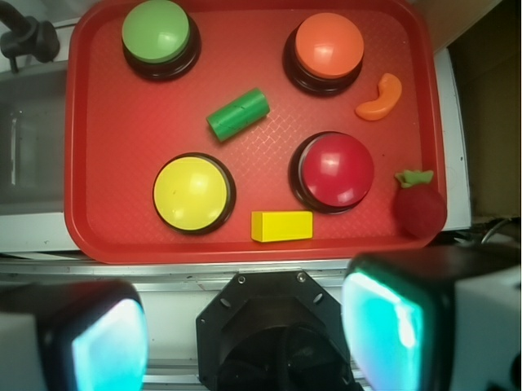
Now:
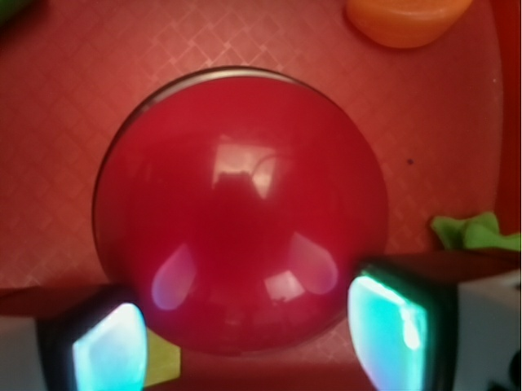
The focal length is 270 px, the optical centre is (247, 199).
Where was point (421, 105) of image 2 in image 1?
[384, 136]
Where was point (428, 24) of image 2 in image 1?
[381, 113]
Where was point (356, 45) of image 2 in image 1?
[359, 121]
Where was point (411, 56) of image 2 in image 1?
[379, 121]
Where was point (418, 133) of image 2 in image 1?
[384, 145]
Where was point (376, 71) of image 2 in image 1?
[367, 128]
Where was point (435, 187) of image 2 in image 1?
[394, 163]
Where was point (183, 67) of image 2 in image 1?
[309, 133]
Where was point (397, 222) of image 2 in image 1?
[382, 176]
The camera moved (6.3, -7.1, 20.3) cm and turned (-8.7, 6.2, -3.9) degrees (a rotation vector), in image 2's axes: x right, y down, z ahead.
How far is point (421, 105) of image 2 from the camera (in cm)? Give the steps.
Match in image 1: (384, 136)
Lens distortion: too large to triangulate
Estimated depth ≈ 9.6 cm
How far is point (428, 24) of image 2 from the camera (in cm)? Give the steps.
Match in image 1: (381, 113)
Lens distortion: too large to triangulate
Estimated depth ≈ 7.8 cm
